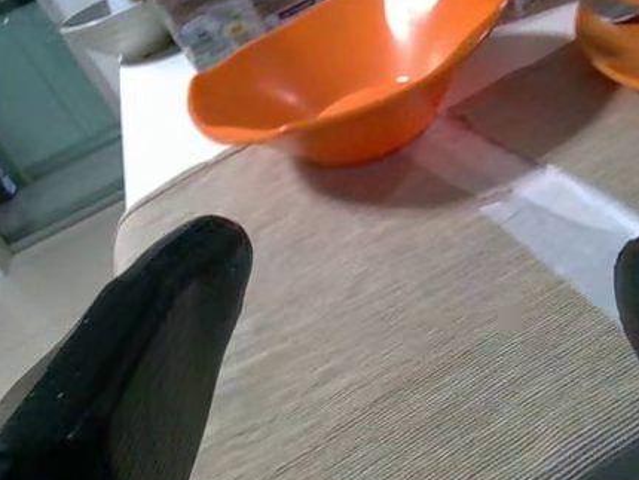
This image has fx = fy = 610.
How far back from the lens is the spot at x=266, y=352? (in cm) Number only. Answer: 26.0
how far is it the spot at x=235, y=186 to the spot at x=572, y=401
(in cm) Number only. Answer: 26.0
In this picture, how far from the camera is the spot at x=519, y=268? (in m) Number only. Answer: 0.240
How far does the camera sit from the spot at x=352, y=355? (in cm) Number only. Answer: 23.9
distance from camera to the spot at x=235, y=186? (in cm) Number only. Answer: 39.2
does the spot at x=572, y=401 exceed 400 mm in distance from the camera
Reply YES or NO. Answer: NO
